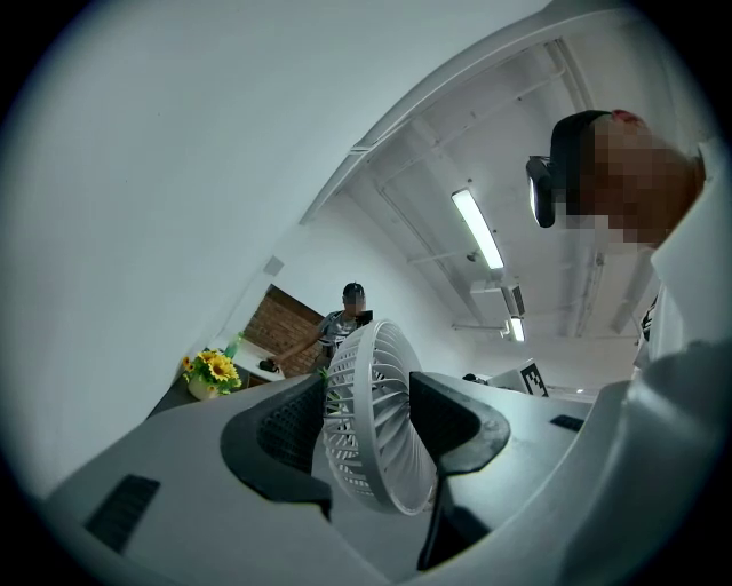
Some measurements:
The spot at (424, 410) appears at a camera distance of 0.3 feet.
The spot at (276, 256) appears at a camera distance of 6.3 feet.
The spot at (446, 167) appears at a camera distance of 6.1 feet.
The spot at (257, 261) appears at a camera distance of 3.8 feet.
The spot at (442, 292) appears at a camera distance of 12.4 feet.
